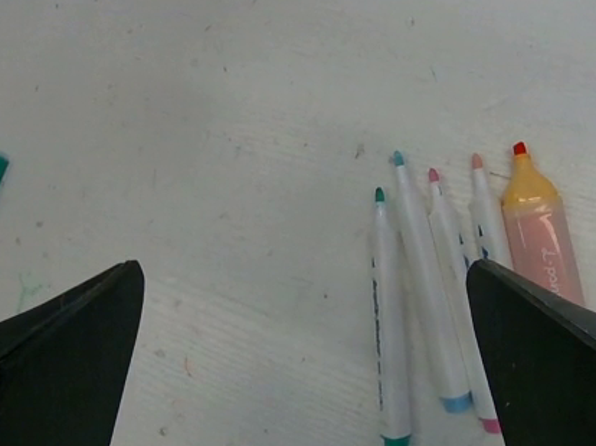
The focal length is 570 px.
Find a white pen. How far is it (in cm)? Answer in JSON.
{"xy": [434, 310], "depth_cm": 24.2}
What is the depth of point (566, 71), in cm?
24.6
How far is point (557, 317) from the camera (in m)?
0.102
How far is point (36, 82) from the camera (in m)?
0.305
